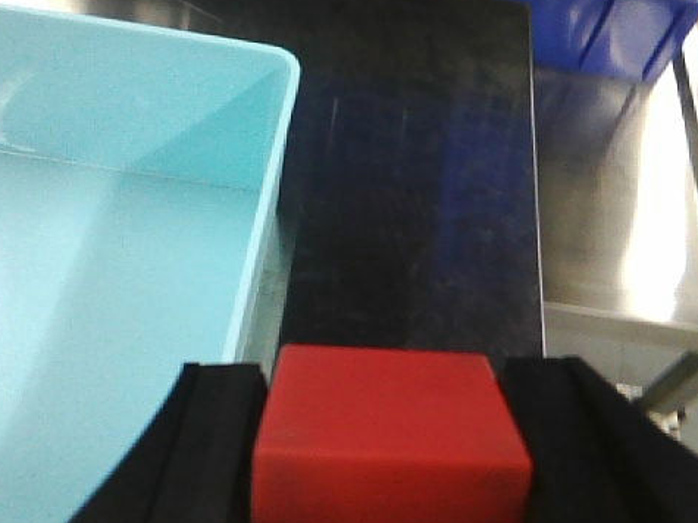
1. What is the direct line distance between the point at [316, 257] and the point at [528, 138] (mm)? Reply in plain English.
The segment joining the point at [316, 257] and the point at [528, 138] has a length of 166 mm.
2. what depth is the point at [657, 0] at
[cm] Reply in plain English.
Looking through the camera, the point at [657, 0] is about 97.6 cm away.
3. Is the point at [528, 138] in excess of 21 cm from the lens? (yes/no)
yes
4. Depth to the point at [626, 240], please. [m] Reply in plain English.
The estimated depth of the point at [626, 240] from the camera is 0.945 m.
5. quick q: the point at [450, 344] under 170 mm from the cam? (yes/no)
no
